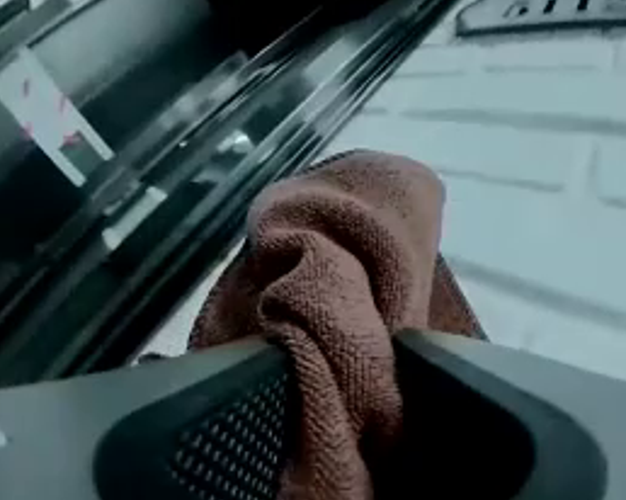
Question: From the camera, how far is pixel (377,35) (cm)? A rough figure will do. Just the number.
Answer: 37

Question: distance camera the cloth located at (328,343)
Measure in cm. A rough figure will do. Just the number.
Answer: 10

Question: Kindly provide the distance between pixel (326,132) and the cloth located at (328,343). Measure in cm. A rough figure will do. Just the number.
Answer: 28

Question: Which one is closer to the lens, pixel (314,290) or pixel (44,207), in this image?
Answer: pixel (314,290)

